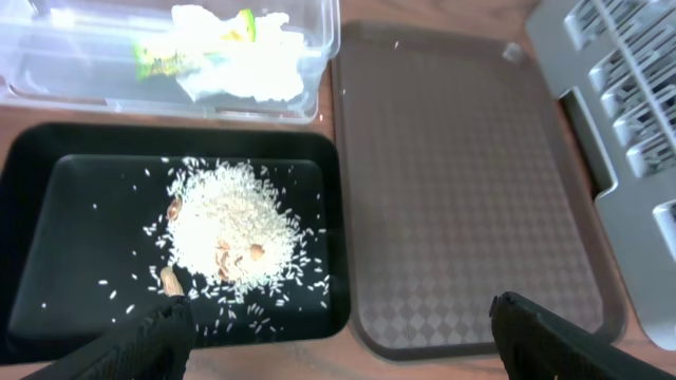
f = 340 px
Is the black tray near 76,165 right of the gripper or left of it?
left

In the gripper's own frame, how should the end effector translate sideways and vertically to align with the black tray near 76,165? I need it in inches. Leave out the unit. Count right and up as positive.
-9.6, -1.8

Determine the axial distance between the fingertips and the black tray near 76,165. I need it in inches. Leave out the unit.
8.7

